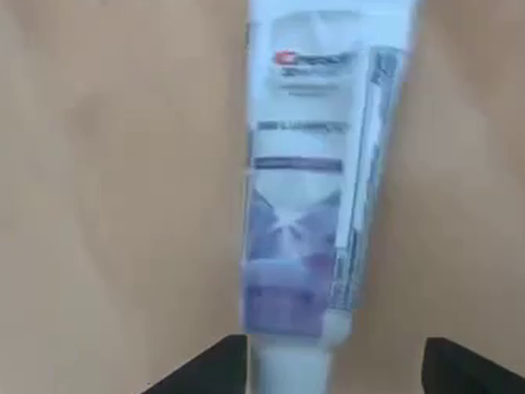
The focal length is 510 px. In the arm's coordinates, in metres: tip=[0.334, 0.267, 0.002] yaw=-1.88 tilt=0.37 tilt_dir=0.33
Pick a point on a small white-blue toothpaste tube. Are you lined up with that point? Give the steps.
Small white-blue toothpaste tube: at (330, 27)
Where the gripper would land: (351, 345)
Error right in the picture ≈ -0.002 m
Error up in the picture ≈ 0.062 m
Picture right, in the arm's axes = (cos(yaw), sin(yaw)) = (cos(-1.88), sin(-1.88)) = (-0.304, -0.953)
Picture up, in the arm's axes = (-sin(yaw), cos(yaw)) = (0.953, -0.304)
Move = error right × picture right + error up × picture up = -0.002 × (-0.304, -0.953) + 0.062 × (0.953, -0.304) = (0.060, -0.017) m
New position = tip + move = (0.334, 0.267) + (0.060, -0.017) = (0.394, 0.250) m
Length of the move = √(0.060² + (-0.017)²) = 0.062 m
Lined up (within 0.02 m)? 0.062 ≥ 0.02, so no
